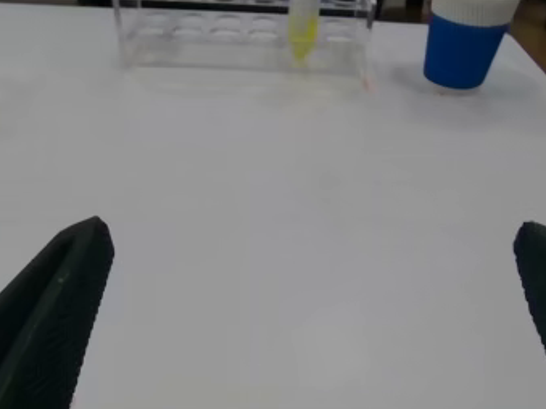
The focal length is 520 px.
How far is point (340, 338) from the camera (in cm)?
27.9
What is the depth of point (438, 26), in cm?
46.9
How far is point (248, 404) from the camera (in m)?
0.248
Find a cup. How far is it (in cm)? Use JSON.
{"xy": [474, 4], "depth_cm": 43.7}
